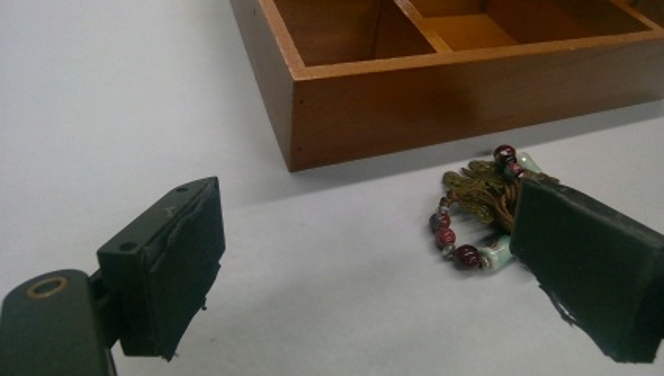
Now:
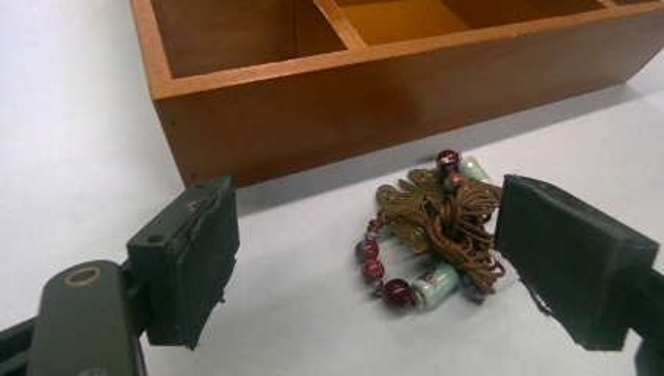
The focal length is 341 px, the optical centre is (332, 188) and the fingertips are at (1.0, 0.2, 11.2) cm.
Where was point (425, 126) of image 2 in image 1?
[483, 125]
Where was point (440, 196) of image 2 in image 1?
[500, 182]
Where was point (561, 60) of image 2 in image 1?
[609, 73]
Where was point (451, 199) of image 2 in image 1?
[514, 181]
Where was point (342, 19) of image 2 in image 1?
[428, 28]
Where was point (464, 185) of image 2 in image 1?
[526, 171]
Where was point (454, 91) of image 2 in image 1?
[514, 95]
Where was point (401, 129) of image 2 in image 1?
[464, 126]
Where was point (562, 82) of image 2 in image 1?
[607, 94]
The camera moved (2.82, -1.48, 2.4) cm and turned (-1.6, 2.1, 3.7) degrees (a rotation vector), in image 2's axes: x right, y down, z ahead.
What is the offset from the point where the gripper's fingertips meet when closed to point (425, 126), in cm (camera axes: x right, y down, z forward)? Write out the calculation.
Match in image 1: (483, 125)
Lens distortion: small
With the camera's turn undone = (483, 125) rotated by (1.6, -2.1, -3.7) degrees = (465, 107)
Shift in x = 465 − 425 = 40 px
Pixels from centre = 465 − 332 = 133 px
Depth = (focal length × move right − pixels from centre × move ahead) ÷ shift = (341 × 2.82 − 133 × 2.4) ÷ 40 = (961.62 − 319.2) ÷ 40 = 642.42 ÷ 40 = 16.1 cm
Right of the camera = (x − centre x) × depth ÷ focal length = (425 − 332) × 16.1 ÷ 341 = 4.4 cm
Down from the camera = (y − centre y) × depth ÷ focal length = (126 − 188) × 16.1 ÷ 341 = -2.9 cm
From the fingertips = (right, down, depth) − fingertips = (4.4, -2.9, 16.1) − (1.0, 0.2, 11.2) = (3.4, -3.1, 4.9) cm
Between the fingers? no
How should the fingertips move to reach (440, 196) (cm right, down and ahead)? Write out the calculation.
Match in image 1: (500, 182)
Lens distortion: small
With the camera's turn undone = (500, 182) rotated by (1.6, -2.1, -3.7) degrees = (484, 162)
Shift in x = 484 − 440 = 44 px
Pixels from centre = 484 − 332 = 152 px
Depth = (focal length × move right − pixels from centre × move ahead) ÷ shift = (341 × 2.82 − 152 × 2.4) ÷ 44 = (961.62 − 364.8) ÷ 44 = 596.82 ÷ 44 = 13.6 cm
Right of the camera = (x − centre x) × depth ÷ focal length = (440 − 332) × 13.6 ÷ 341 = 4.3 cm
Down from the camera = (y − centre y) × depth ÷ focal length = (196 − 188) × 13.6 ÷ 341 = 0.3 cm
From the fingertips = (right, down, depth) − fingertips = (4.3, 0.3, 13.6) − (1.0, 0.2, 11.2) = (3.3, 0.1, 2.4) cm
Between the fingers? no
